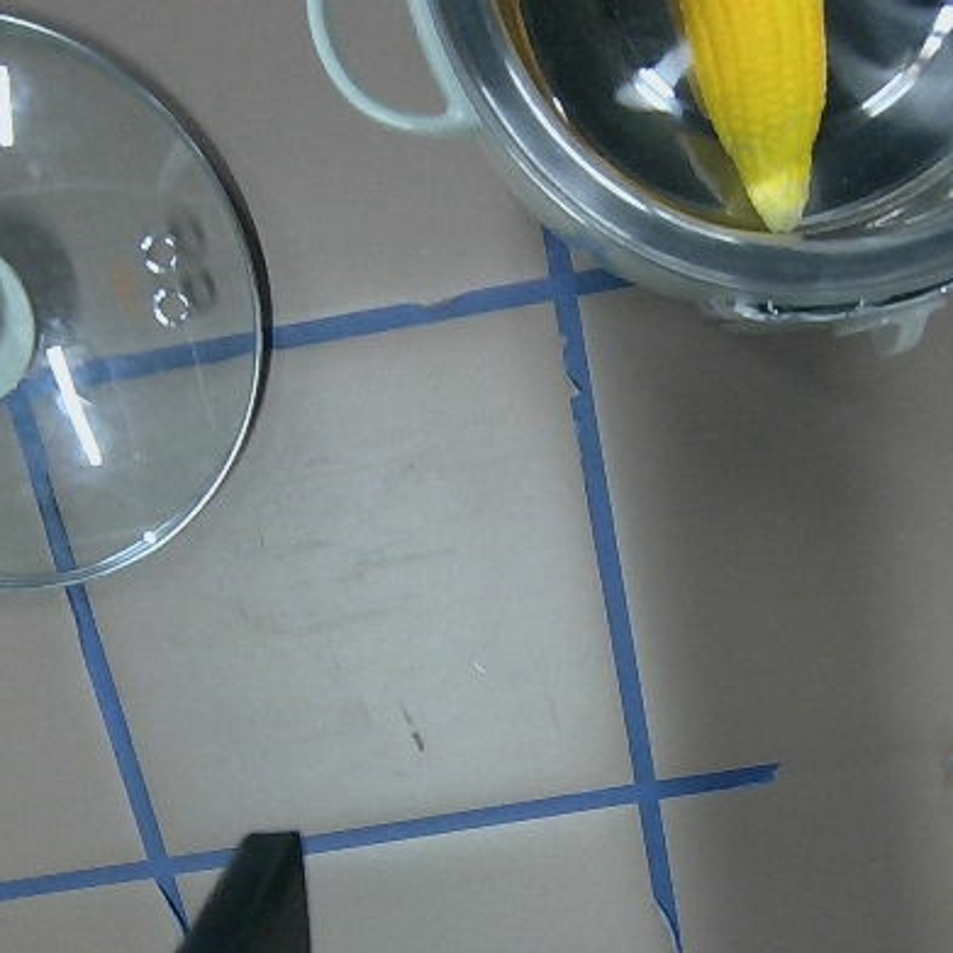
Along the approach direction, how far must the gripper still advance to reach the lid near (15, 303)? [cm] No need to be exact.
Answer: 31 cm.
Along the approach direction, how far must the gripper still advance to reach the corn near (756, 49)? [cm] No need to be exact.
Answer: 25 cm.
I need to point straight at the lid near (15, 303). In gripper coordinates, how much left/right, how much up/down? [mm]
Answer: Left 236 mm and up 86 mm.
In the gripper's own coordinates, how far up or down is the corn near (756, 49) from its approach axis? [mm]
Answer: Up 163 mm.
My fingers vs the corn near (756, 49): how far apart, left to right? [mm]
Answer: Right 45 mm.
